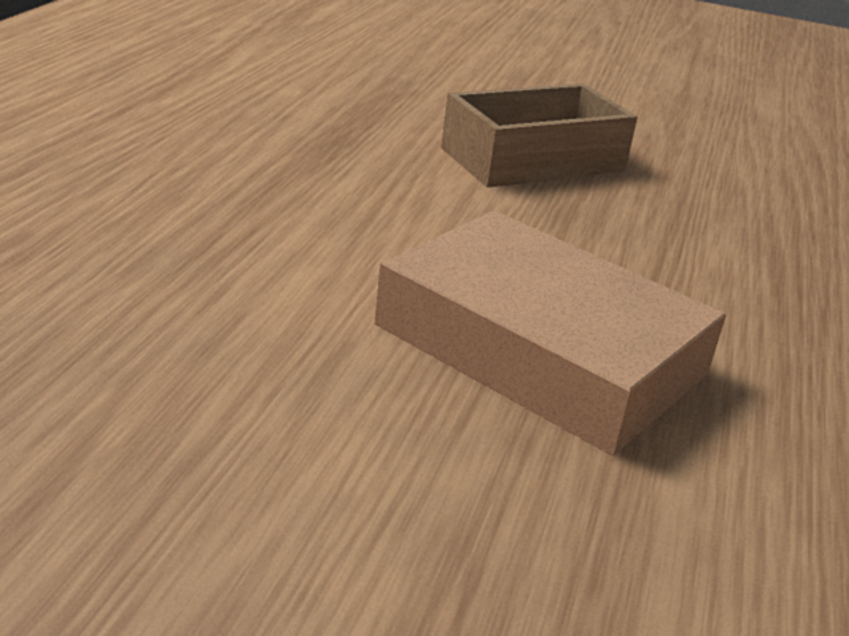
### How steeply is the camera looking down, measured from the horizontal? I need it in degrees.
About 32 deg.

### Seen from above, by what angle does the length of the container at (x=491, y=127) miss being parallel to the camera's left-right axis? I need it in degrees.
About 27 deg.

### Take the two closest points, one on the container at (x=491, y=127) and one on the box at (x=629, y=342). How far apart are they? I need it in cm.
About 9.0 cm.

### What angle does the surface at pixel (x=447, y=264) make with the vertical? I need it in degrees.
About 90 deg.

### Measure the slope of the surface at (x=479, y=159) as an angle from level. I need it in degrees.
About 90 deg.

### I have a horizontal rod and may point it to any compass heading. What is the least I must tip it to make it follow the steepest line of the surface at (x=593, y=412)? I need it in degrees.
About 90 deg.

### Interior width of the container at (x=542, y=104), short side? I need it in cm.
About 4.6 cm.

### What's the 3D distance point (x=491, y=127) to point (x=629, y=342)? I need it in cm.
About 20.1 cm.

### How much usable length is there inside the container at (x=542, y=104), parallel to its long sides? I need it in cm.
About 8.5 cm.

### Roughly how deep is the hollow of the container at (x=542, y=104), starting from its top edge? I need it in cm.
About 2.9 cm.

